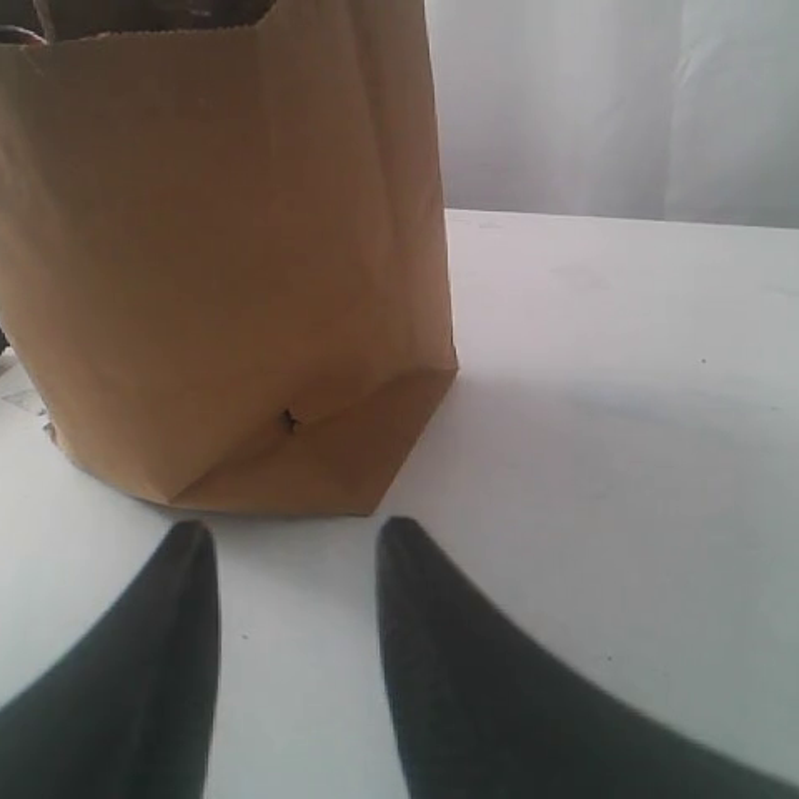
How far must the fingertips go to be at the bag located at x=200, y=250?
197 mm

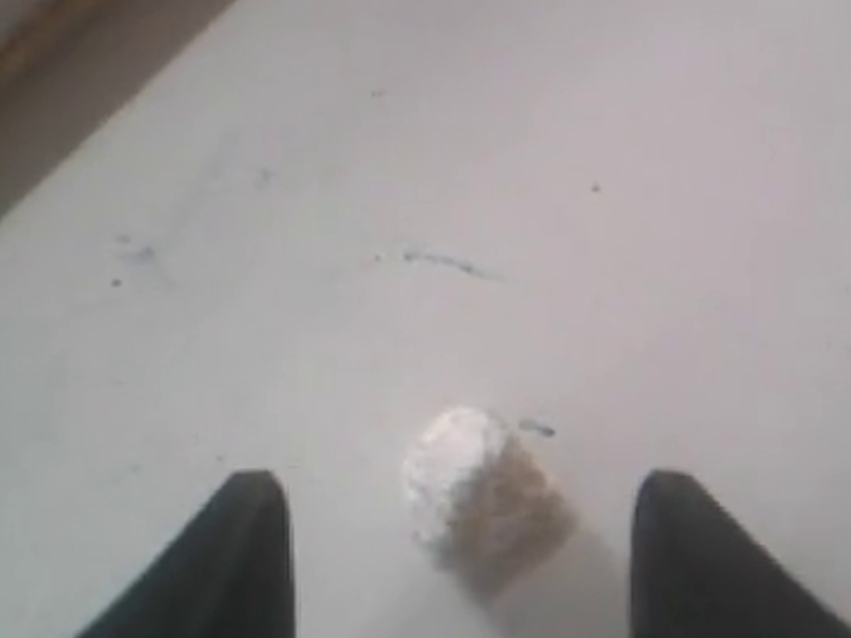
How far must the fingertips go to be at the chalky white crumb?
23 mm

